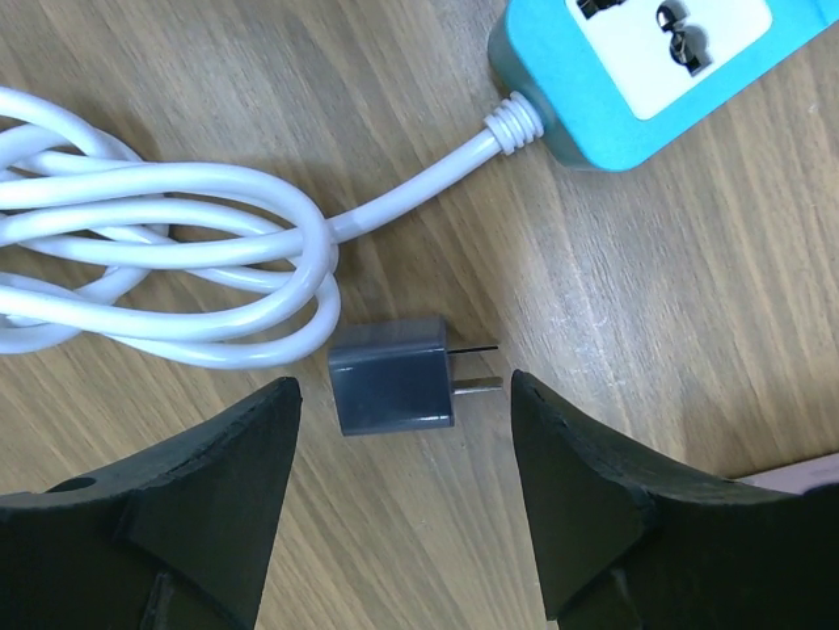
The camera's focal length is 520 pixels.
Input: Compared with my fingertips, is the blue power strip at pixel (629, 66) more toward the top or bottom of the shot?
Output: Top
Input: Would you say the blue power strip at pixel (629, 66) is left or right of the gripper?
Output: Right
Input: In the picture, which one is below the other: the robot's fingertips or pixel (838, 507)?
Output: Pixel (838, 507)
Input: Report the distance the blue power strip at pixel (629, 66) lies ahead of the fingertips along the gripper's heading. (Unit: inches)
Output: 1.4 in
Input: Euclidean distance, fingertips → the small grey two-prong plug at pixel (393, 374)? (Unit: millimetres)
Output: 6 mm
